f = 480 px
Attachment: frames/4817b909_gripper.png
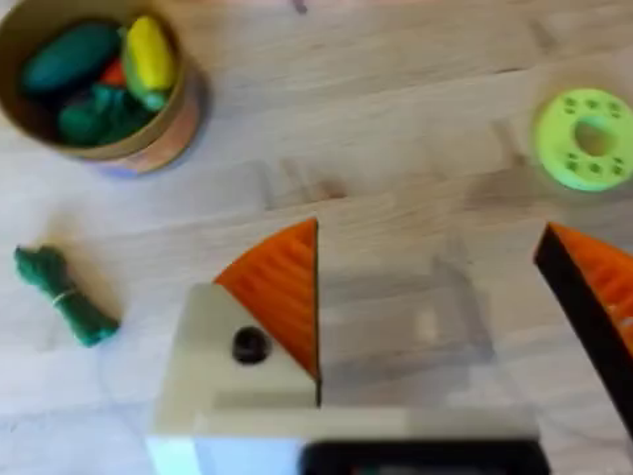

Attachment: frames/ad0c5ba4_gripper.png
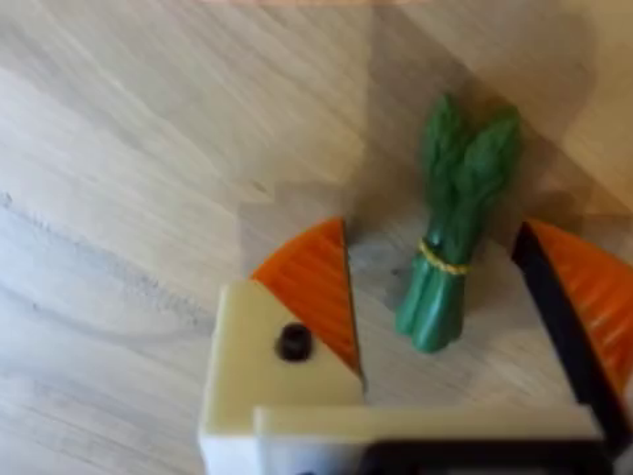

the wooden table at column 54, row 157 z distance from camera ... 7 inches
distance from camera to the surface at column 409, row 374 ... 8 inches
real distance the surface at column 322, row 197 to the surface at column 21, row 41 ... 4 inches
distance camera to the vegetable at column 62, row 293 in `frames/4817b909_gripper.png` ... 16 inches
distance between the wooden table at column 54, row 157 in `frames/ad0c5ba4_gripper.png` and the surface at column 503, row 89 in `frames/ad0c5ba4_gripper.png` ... 6 inches
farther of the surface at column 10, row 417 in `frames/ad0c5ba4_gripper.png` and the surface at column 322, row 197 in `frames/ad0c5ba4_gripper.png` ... the surface at column 10, row 417 in `frames/ad0c5ba4_gripper.png`
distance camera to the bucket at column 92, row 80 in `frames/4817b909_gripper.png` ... 16 inches
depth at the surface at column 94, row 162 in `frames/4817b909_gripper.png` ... 15 inches
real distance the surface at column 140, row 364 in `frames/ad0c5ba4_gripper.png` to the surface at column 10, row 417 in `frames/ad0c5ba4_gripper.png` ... 3 inches
